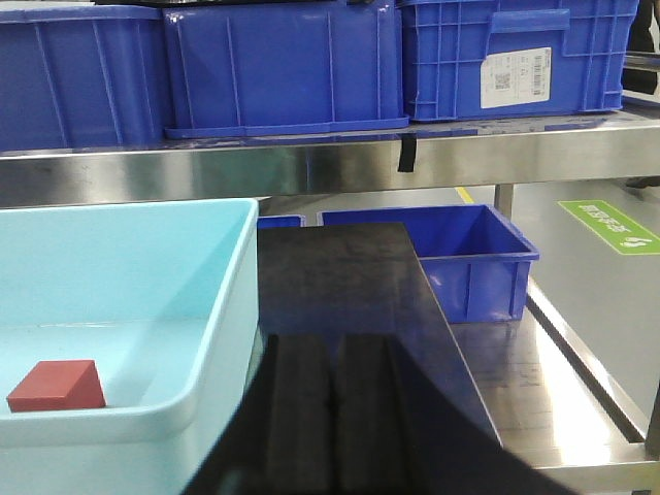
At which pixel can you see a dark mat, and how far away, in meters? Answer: (340,278), 0.492 m
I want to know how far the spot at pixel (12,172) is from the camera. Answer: 0.580 m
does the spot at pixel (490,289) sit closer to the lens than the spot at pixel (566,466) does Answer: no
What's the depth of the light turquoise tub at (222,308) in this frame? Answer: 0.245 m
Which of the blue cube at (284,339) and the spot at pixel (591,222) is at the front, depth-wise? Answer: no blue cube in view
